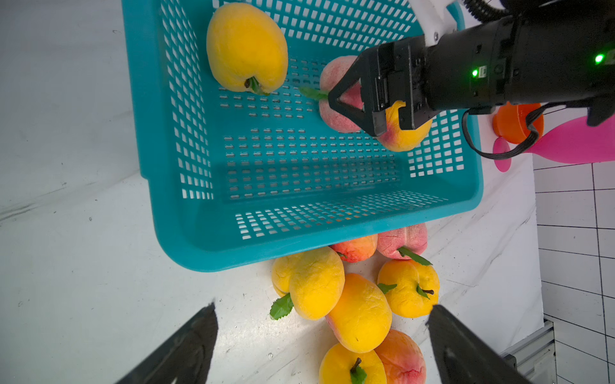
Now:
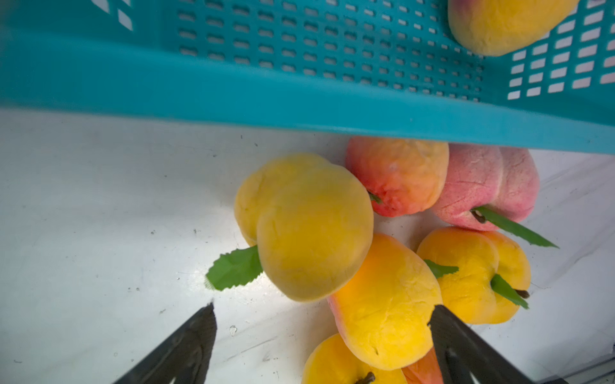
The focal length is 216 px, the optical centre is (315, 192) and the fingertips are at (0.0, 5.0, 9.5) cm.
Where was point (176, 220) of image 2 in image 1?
[232, 291]
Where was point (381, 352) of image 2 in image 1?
[359, 339]
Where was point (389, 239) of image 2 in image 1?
[355, 276]
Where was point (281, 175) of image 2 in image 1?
[297, 257]
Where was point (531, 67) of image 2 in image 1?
[417, 160]
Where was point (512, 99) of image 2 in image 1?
[412, 177]
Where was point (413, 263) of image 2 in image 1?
[368, 287]
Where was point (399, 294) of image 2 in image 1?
[363, 305]
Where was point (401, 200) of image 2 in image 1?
[356, 255]
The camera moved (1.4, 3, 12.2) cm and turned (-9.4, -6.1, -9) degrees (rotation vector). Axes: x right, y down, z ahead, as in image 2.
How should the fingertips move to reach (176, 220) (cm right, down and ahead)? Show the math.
Same point in image 1: (232, 291)
Lens distortion: small
Without the rotation = (232, 291) rotated by (9.4, 6.1, 9) degrees = (251, 237)
Disparity in x = 251 − 176 = 75 px
Pixels from centre = 251 − 315 = -64 px
Depth = (focal length × move right − pixels from centre × move ahead) ÷ disparity = (216 × 1.4 − (-64) × 12.2) ÷ 75 = (302.4 − (-780.8)) ÷ 75 = 1083.2 ÷ 75 = 14.4 cm
Right of the camera = (x − centre x) × depth ÷ focal length = (176 − 315) × 14.4 ÷ 216 = -9.3 cm
Down from the camera = (y − centre y) × depth ÷ focal length = (220 − 192) × 14.4 ÷ 216 = 1.9 cm
Offset = (right, down, depth) − fingertips = (-9.3, 1.9, 14.4) − (0.0, 5.0, 9.5) = (-9.3, -3.1, 4.9) cm
Is that point where the fingertips would close? no
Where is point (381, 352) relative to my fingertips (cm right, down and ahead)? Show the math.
Same point in image 1: (359, 339)
Lens distortion: small, but non-square pixels can throw off triangulation
Depth ≈ 12.0 cm
Right of the camera ≈ 3.6 cm
Down from the camera ≈ 8.3 cm
Offset = (right, down, depth) − fingertips = (3.6, 8.3, 12.0) − (0.0, 5.0, 9.5) = (3.6, 3.3, 2.5) cm
Is that point where the fingertips would close? no
